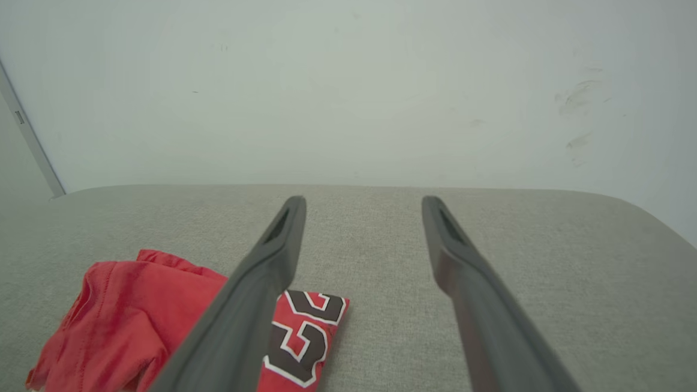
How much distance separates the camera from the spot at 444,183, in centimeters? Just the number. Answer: 68.4
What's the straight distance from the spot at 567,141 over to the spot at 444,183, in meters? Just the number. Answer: 0.264
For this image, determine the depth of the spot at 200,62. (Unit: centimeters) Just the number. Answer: 68.4
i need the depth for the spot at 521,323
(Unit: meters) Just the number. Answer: 0.062
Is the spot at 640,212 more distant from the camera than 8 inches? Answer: Yes
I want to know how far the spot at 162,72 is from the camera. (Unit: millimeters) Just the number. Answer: 715
